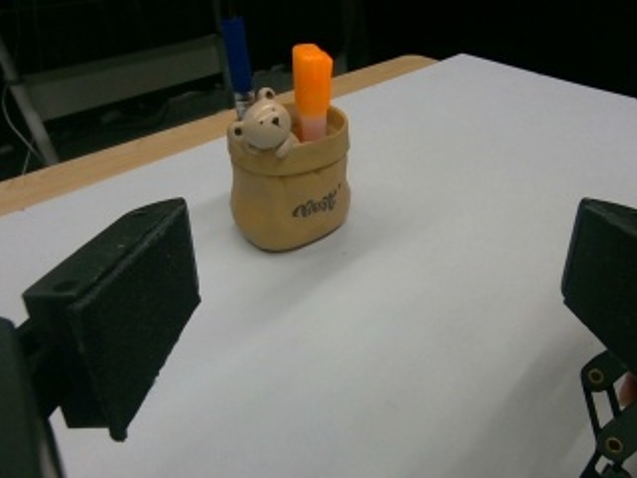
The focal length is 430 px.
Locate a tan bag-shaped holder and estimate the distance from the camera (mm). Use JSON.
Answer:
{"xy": [289, 196], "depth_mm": 272}

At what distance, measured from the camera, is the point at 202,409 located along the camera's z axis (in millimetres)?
212

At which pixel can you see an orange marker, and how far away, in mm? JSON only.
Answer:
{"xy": [311, 84], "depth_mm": 248}

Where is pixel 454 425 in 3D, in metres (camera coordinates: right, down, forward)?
(0.064, 0.087, 0.198)

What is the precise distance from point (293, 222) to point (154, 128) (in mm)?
1917

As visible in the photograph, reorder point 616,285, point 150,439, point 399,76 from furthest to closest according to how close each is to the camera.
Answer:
1. point 399,76
2. point 150,439
3. point 616,285

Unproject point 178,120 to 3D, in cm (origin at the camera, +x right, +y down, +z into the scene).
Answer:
(-64.8, -55.2, 206.0)

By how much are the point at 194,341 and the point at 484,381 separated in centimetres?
15.7

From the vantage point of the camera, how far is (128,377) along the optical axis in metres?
0.075

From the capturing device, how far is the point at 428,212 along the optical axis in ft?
1.091

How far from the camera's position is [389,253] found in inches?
11.63

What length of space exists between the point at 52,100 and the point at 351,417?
1.719 meters

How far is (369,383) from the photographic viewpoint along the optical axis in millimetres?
218

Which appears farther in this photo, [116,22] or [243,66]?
[116,22]

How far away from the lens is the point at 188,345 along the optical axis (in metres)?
0.243

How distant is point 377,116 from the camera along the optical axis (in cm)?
47.6

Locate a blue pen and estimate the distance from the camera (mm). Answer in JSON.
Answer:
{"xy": [237, 50], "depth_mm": 232}

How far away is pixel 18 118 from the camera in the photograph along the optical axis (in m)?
1.572

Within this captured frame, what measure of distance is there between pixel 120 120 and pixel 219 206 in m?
1.998

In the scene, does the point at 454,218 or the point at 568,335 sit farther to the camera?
the point at 454,218
